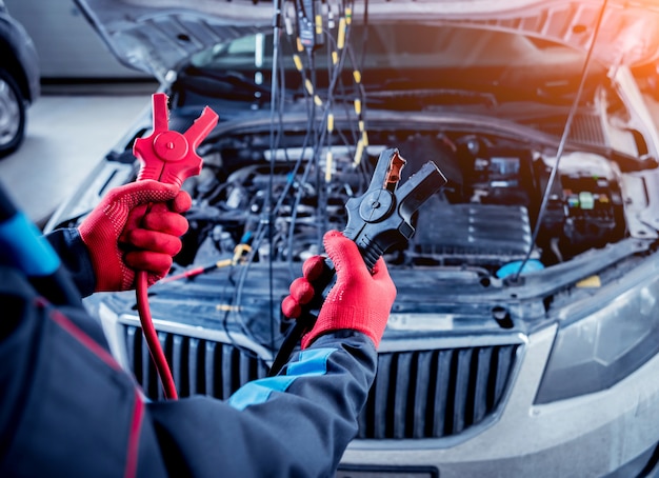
Operator: How wide is the black jumper cable clamp seen at (371, 231), so I know how far to open the claw? Use millimeters.
Robot: 78 mm
Operator: What does the red cable seen at (153, 337) measure across? Use millimeters.
Robot: 12 mm
Operator: Width across the red glove seen at (346, 293), please. Use millimeters.
Robot: 110 mm
Operator: which one closer to camera, the red jumper cable clamp seen at (171, 171) or the red cable seen at (153, 337)?
Robot: The red cable
Operator: Check whether the width of the red jumper cable clamp seen at (171, 171) is under 35 mm. Return a boolean.
Robot: False
